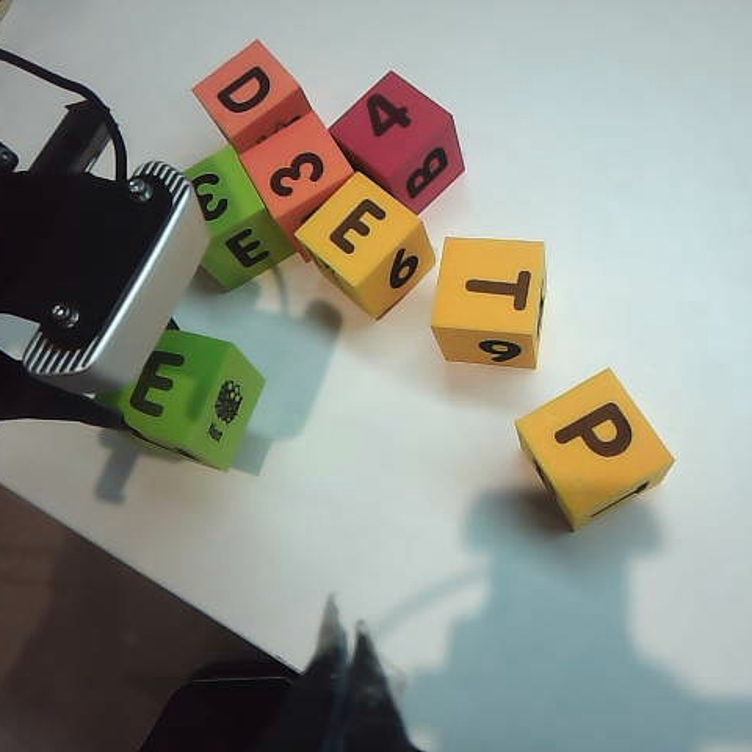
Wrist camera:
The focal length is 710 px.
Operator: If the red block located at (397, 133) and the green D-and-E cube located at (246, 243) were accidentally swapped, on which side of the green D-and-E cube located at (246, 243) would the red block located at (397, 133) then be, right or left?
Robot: Left
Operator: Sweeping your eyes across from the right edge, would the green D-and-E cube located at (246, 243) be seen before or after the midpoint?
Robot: After
